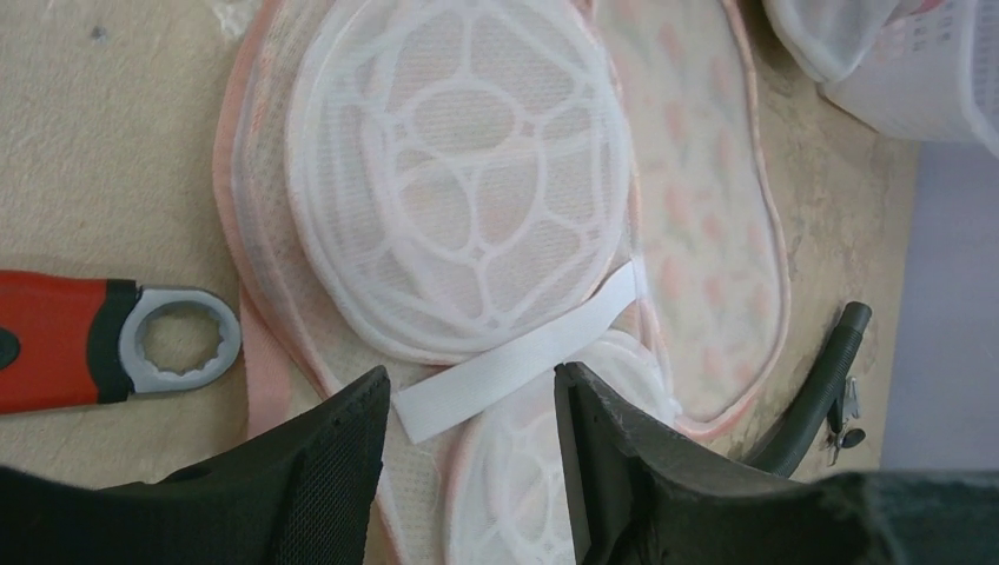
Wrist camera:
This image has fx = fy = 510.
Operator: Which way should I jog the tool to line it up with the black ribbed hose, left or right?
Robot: Right.
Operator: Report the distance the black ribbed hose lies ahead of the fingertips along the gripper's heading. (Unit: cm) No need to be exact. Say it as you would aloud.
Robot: Eight centimetres.
